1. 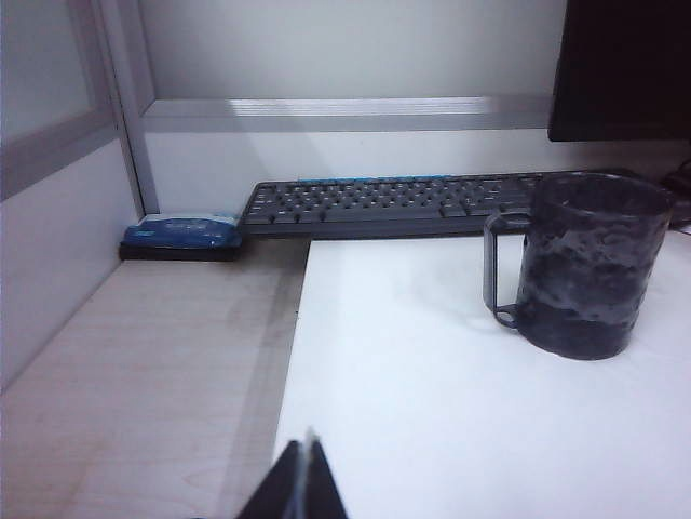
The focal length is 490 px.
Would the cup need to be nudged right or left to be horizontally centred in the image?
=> left
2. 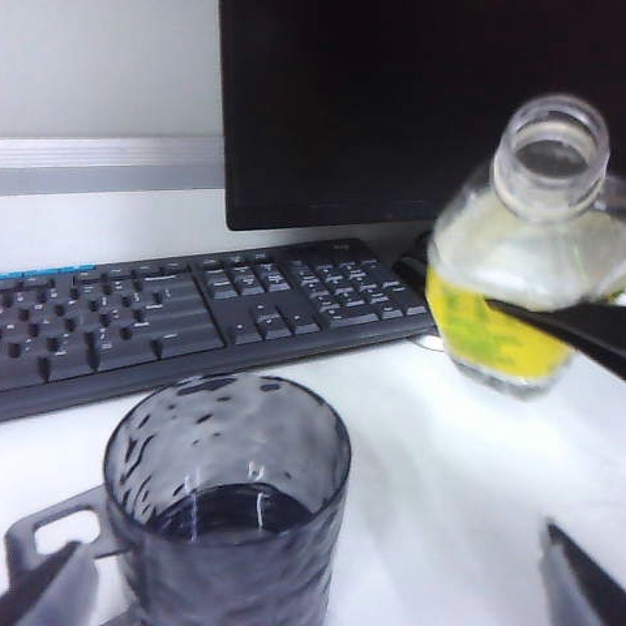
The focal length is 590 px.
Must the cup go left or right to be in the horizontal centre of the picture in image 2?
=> right
